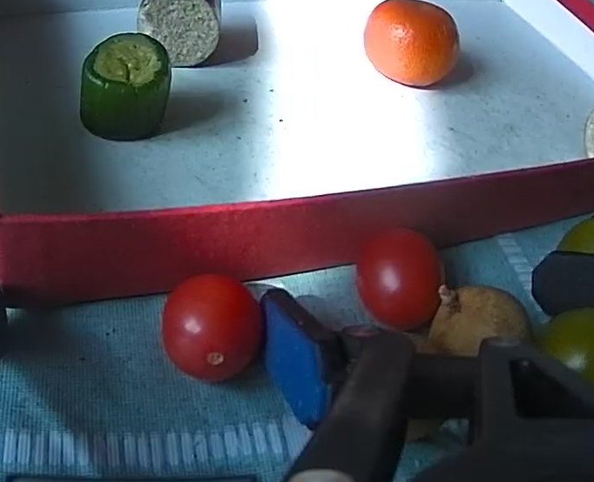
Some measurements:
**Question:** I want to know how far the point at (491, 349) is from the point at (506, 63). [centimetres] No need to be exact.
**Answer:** 26

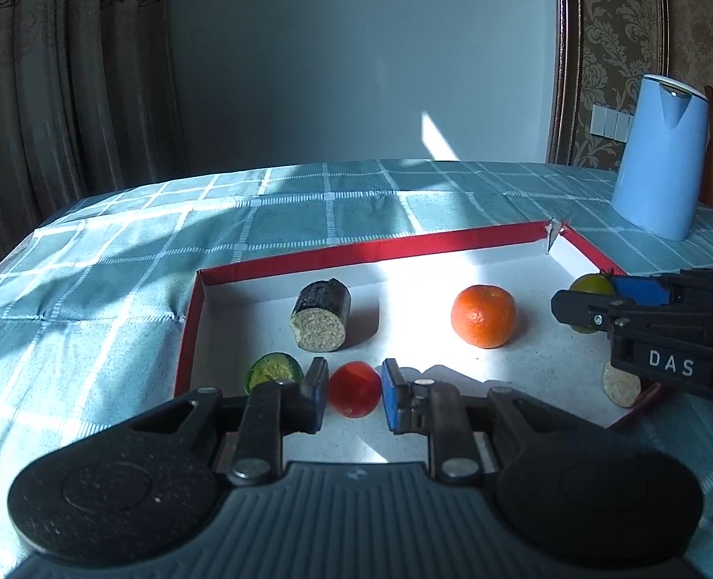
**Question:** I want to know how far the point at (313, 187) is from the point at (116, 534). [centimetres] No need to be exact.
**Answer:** 46

